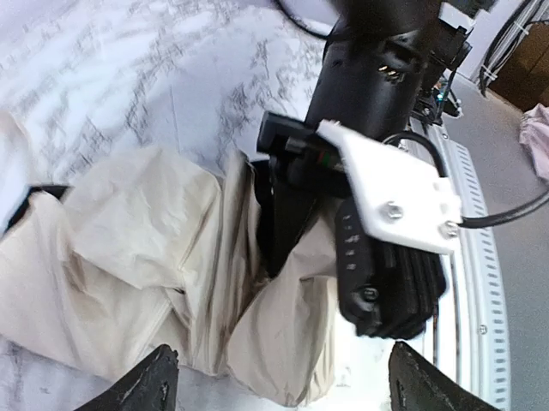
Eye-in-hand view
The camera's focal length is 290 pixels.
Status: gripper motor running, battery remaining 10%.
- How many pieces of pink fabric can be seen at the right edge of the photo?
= One
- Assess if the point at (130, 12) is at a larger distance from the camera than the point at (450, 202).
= yep
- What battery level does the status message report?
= 10%
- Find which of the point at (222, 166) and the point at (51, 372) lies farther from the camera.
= point at (222, 166)
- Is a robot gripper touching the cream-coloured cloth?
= Yes
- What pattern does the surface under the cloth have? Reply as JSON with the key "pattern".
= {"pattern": "marble"}
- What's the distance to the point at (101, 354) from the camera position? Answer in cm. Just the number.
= 14.6
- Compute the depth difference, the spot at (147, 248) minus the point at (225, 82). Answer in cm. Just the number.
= -17.6
